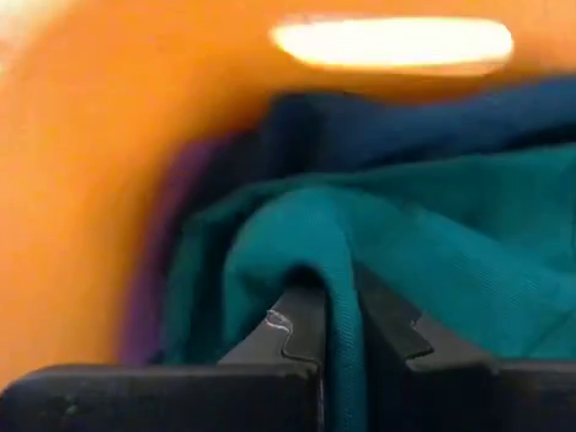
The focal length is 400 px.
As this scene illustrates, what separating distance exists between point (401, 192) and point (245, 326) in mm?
56

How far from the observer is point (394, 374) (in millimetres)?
60

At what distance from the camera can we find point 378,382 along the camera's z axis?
2.69 inches

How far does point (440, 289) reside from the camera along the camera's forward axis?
10.2 centimetres

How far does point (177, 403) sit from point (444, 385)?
2.9 cm

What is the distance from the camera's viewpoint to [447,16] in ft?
0.308

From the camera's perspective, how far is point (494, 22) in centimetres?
9.4

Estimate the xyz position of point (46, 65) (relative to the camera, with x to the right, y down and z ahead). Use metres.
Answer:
(-0.054, -0.034, 0.091)

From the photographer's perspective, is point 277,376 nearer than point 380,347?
Yes

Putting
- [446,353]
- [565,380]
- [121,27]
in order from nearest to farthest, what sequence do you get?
[565,380]
[446,353]
[121,27]

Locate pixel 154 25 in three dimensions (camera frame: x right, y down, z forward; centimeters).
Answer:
(-3.1, -4.4, 9.3)

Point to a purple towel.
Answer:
(145, 300)

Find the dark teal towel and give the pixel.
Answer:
(329, 261)

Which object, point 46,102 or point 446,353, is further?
point 46,102

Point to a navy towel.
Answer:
(465, 118)

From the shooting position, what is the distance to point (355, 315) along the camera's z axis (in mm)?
80

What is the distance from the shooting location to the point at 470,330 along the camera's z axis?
3.99 inches

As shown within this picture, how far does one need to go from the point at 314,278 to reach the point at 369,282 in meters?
0.012

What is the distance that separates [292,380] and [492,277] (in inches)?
3.33

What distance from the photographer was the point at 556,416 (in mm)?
36
